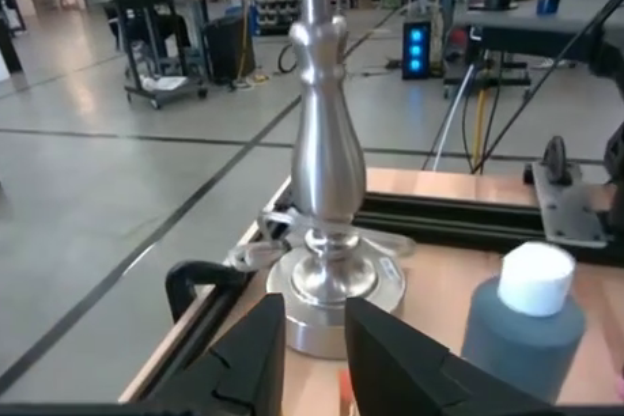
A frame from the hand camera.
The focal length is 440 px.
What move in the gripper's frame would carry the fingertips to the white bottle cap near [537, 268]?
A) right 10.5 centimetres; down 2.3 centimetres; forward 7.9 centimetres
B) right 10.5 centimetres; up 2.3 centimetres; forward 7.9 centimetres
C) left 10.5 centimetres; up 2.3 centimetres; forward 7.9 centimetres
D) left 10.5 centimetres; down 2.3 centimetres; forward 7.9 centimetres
A) right 10.5 centimetres; down 2.3 centimetres; forward 7.9 centimetres
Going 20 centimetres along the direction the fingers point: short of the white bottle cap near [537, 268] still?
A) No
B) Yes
A) No
